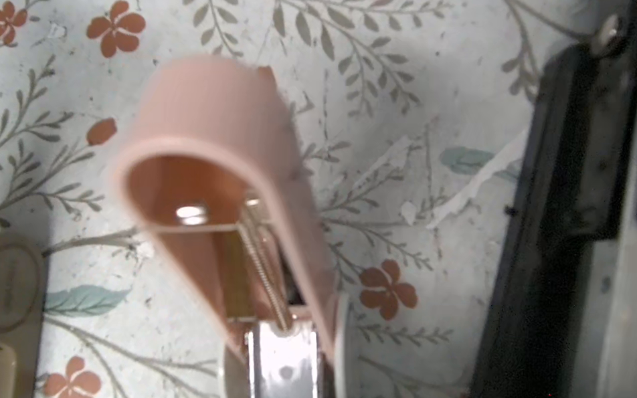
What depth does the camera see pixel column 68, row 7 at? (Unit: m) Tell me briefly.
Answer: Pixel column 68, row 7 sits 0.136 meters from the camera.
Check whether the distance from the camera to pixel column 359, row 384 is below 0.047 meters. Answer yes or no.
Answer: no
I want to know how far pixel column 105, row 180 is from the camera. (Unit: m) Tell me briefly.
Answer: Seen from the camera, pixel column 105, row 180 lies at a depth of 0.128 meters.
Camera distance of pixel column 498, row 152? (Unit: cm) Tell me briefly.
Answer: Measured from the camera, pixel column 498, row 152 is 11.9 centimeters away.
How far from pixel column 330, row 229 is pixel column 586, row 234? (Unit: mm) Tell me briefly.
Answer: As the crow flies, pixel column 586, row 234 to pixel column 330, row 229 is 58 millimeters.
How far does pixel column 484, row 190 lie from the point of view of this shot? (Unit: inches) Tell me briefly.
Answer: Relative to the camera, pixel column 484, row 190 sits at a depth of 4.6 inches.
